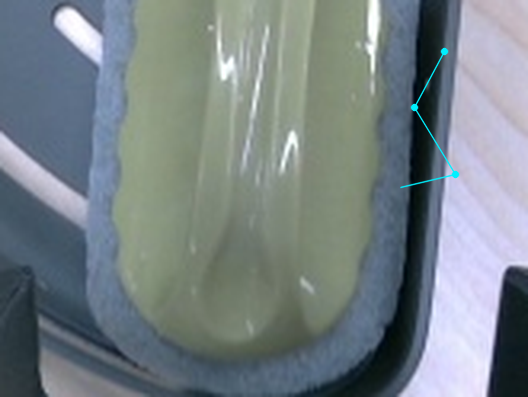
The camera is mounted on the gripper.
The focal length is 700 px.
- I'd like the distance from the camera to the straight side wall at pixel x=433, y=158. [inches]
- 6.4 inches
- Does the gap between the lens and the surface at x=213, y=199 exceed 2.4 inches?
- yes
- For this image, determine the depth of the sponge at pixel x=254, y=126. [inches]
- 6.0 inches
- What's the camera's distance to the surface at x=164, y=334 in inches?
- 6.3 inches
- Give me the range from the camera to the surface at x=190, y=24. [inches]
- 6.4 inches
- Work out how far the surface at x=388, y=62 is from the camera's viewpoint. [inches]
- 6.7 inches
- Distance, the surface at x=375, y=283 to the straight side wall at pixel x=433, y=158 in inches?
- 1.3 inches
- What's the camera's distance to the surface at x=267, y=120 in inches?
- 6.0 inches
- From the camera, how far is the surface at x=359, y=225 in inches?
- 6.4 inches
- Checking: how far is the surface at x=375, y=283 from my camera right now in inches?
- 6.7 inches
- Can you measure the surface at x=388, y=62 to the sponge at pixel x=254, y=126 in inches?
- 1.6 inches
